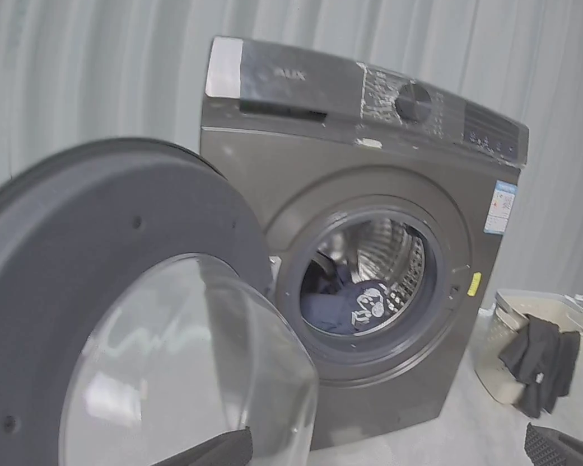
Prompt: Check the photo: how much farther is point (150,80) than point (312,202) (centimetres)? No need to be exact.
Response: about 47 centimeters

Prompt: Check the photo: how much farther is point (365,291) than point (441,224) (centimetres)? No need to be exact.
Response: about 25 centimeters

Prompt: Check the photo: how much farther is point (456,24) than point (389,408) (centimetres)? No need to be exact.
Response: about 27 centimeters

